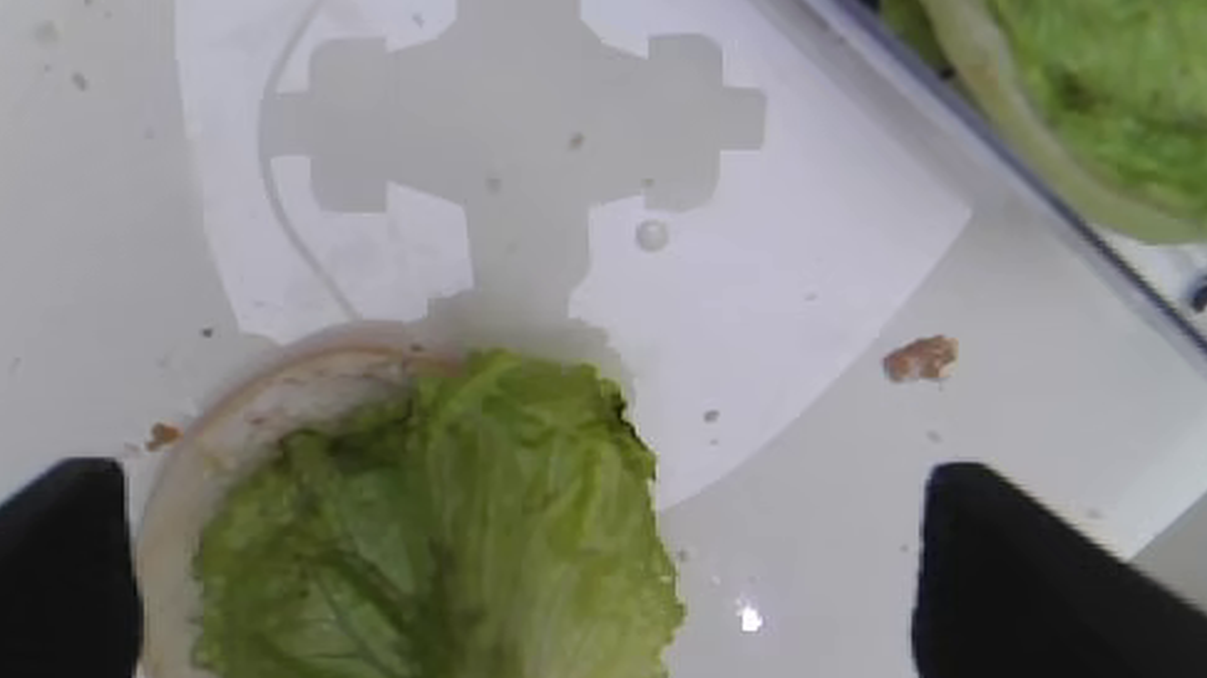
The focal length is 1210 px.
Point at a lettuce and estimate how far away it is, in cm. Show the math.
Location: (440, 579)
Edges: (217, 672), (663, 549)
Apparent span = sqrt((663 - 217)^2 + (672 - 549)^2) = 463 px
Real span: about 8.2 cm
Depth = focal length * real span / apparent span = 1210 * 8.2 / 463 = 21.4 cm
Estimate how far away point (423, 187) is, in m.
0.221
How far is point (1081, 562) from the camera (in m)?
0.095
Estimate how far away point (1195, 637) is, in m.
0.085
